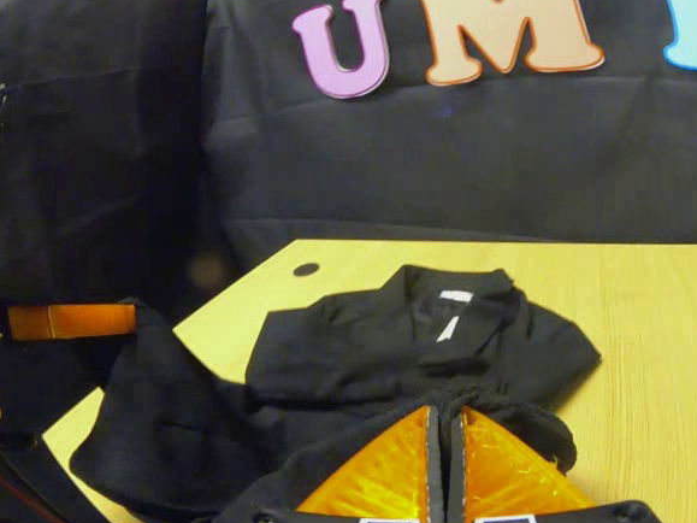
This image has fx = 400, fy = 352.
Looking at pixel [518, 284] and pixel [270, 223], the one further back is pixel [270, 223].
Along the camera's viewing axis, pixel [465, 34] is 64.9 centimeters out.
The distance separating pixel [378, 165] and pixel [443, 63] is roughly 31.1 centimeters.
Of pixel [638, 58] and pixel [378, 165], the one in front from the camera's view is pixel [638, 58].
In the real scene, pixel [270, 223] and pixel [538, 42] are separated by 92.7 centimeters, point to point.
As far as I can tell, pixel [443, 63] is 70.8 centimeters from the camera.
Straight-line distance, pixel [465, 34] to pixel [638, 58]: 34.1 centimeters.
